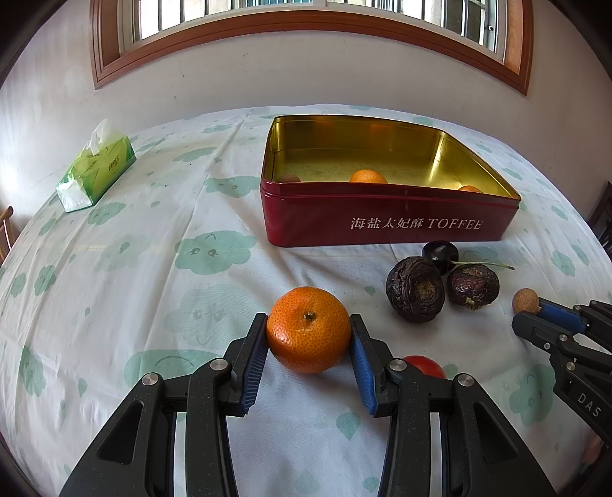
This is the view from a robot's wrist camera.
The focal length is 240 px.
How far does the mandarin at column 308, row 330 lie from the point of view of this shot?
(A) 18.4 centimeters
(B) 9.5 centimeters
B
Checking: how far is the round table at column 114, row 267 from my camera right now?
(A) 15.3 centimeters
(B) 9.1 centimeters
A
Which sits in front relative to the camera, pixel column 190, row 163 or the red toffee tin at column 382, row 221?
(A) pixel column 190, row 163
(B) the red toffee tin at column 382, row 221
B
Is it pixel column 199, row 161 or pixel column 296, row 261 that's farther from the camera?
(A) pixel column 199, row 161
(B) pixel column 296, row 261
A
Please determine whether pixel column 254, row 96 is closer to the camera than pixel column 420, row 333.
(A) No
(B) Yes
A
From the camera's viewpoint, is pixel column 303, row 356 closer in than pixel column 141, row 213?
(A) Yes
(B) No
A
Now find how far the mandarin at column 308, row 330 is from the red toffee tin at column 382, row 221.
(A) 5.5 centimeters
(B) 9.7 centimeters
B
